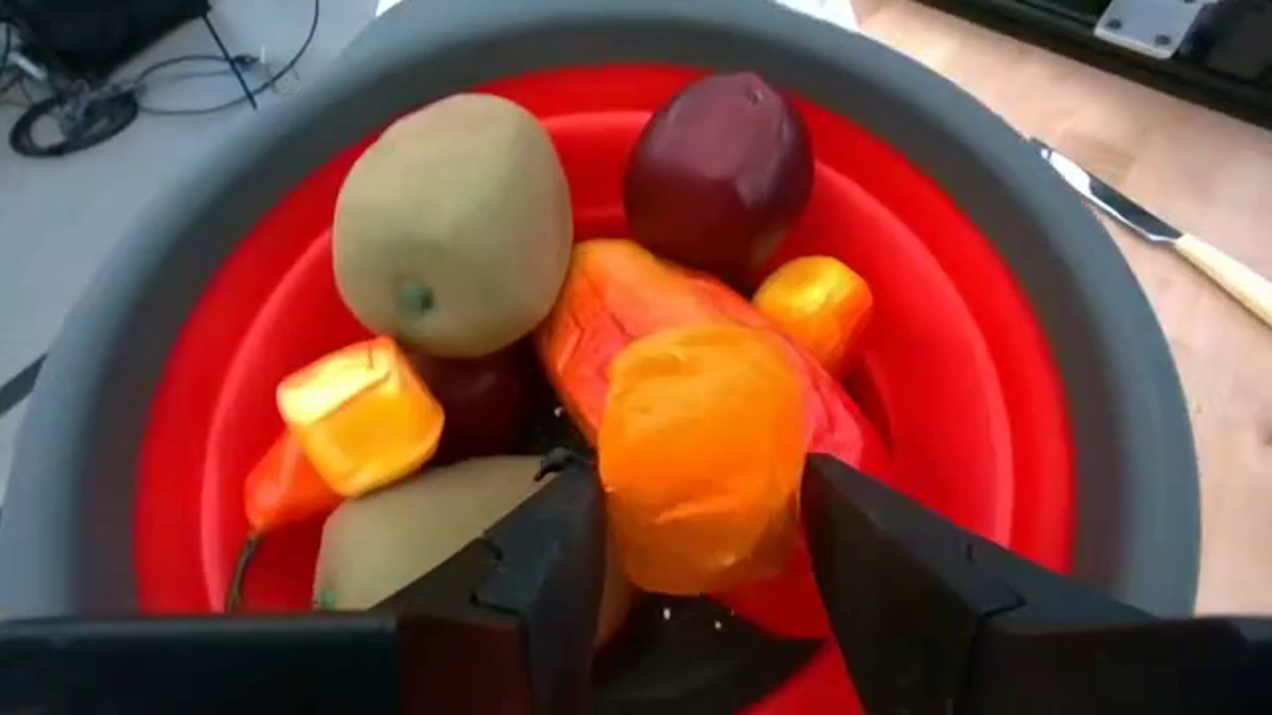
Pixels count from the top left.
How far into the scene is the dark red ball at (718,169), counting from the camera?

~13.9 centimeters

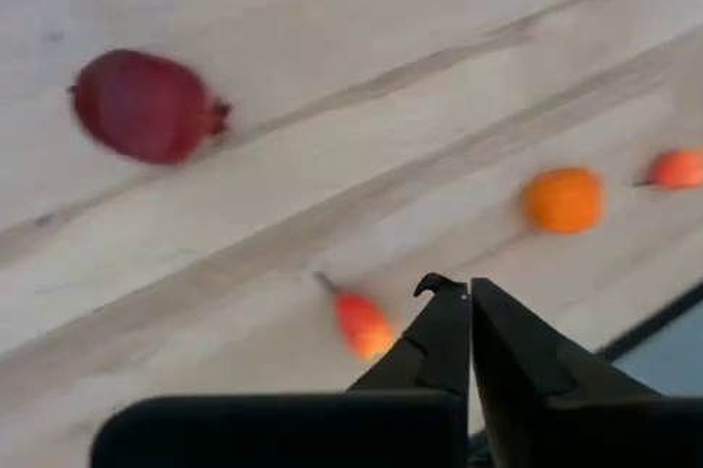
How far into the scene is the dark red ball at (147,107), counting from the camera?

~16.8 centimeters

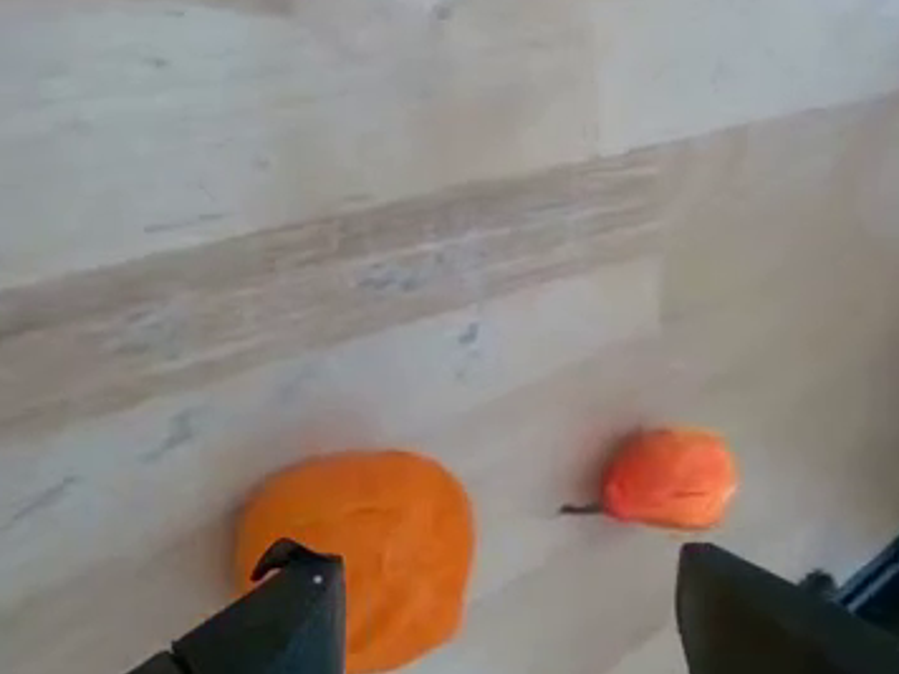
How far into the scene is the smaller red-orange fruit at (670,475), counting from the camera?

~20.1 centimeters

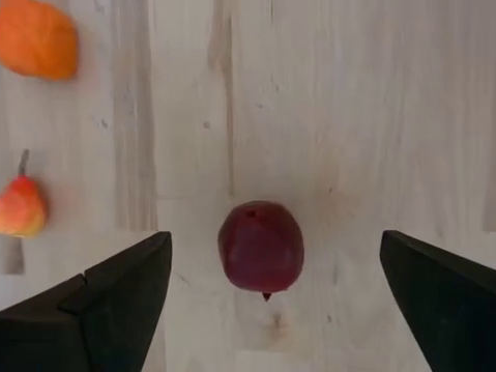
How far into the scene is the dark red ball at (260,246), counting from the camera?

~16.0 centimeters

